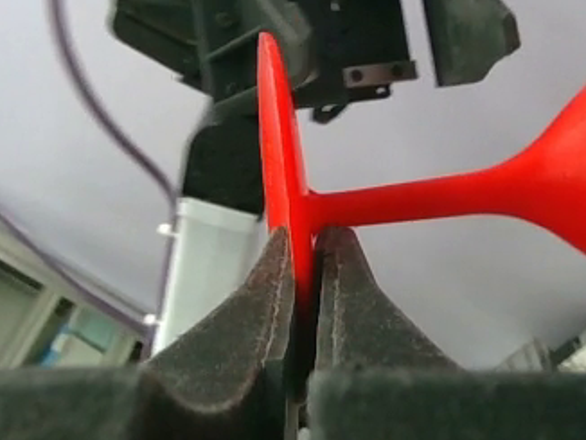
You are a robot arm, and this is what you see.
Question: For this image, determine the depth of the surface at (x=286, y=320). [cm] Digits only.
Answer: 9.4

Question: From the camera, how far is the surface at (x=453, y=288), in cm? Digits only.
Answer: 90.9

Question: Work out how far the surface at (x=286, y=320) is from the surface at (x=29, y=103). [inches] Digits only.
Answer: 31.8

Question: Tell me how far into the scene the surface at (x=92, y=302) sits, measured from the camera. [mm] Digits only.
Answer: 962

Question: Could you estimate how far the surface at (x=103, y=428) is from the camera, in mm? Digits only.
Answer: 35

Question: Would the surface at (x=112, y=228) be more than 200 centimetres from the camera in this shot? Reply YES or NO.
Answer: NO

